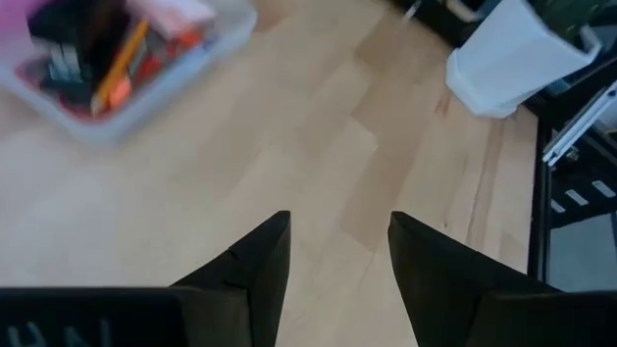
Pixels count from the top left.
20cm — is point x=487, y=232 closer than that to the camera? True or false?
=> false
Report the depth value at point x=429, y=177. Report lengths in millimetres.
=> ~394mm
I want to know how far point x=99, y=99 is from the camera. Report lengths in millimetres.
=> ~246mm
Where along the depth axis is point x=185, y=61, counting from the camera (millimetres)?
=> ~313mm
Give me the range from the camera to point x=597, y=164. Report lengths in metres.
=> ~0.619m
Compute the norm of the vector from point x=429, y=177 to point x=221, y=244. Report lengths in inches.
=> ~10.4in
